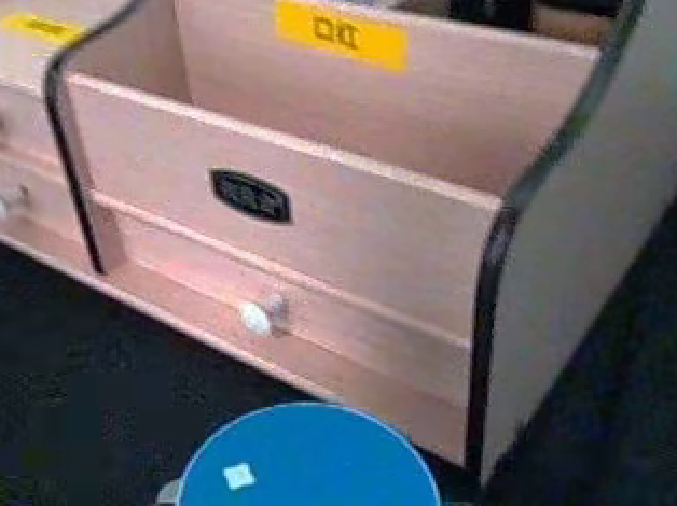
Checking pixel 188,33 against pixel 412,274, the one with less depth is pixel 412,274.
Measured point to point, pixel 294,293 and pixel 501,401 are 76 millimeters apart.
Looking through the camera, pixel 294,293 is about 276 millimeters away.
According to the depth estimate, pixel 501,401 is 237 millimeters from the camera.
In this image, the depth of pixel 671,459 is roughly 256 millimeters.
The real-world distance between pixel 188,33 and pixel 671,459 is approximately 220 millimeters.
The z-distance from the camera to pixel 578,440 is 263 millimeters.
